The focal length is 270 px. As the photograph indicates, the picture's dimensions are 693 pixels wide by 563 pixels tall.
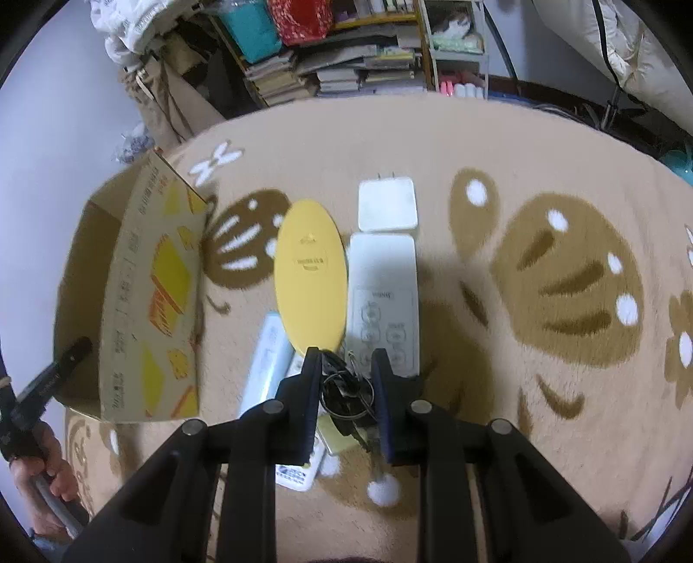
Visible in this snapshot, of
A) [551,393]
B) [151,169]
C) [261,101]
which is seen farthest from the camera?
[261,101]

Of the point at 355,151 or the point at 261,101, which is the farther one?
the point at 261,101

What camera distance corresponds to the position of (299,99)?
0.853 meters

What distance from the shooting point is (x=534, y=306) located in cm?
15.8

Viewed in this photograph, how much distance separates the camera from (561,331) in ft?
0.473

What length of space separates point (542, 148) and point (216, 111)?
1102 millimetres

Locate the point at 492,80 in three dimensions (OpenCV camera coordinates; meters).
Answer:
(0.642, -0.903, 0.768)

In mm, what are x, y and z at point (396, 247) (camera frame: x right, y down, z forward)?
(37, -29, 189)

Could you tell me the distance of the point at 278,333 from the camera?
17.9 centimetres

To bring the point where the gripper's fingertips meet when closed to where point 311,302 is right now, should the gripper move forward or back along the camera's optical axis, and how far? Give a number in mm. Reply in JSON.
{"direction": "forward", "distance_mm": 53}

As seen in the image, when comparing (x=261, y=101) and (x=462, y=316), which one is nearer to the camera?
(x=462, y=316)

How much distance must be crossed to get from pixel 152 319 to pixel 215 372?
0.074 metres

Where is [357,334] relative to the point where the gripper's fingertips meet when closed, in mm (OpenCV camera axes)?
(7, -6, 40)

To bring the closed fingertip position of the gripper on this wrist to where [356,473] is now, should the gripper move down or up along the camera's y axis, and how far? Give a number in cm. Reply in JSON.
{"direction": "down", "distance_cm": 9.5}

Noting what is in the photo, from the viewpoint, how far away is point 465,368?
16.2 centimetres

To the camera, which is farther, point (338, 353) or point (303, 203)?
point (303, 203)

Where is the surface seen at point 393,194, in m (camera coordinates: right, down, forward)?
(0.038, -0.073, 0.198)

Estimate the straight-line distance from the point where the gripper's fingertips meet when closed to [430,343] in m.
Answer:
0.073

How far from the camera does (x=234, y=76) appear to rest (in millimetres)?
788

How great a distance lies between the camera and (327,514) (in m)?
0.147

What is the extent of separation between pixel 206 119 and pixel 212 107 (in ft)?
0.210

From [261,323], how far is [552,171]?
1.020 feet

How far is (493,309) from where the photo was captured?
0.553ft

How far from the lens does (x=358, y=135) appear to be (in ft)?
0.867

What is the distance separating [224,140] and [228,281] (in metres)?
0.267

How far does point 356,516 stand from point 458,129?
36.9 cm

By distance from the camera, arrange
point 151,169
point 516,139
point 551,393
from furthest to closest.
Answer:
point 516,139
point 151,169
point 551,393
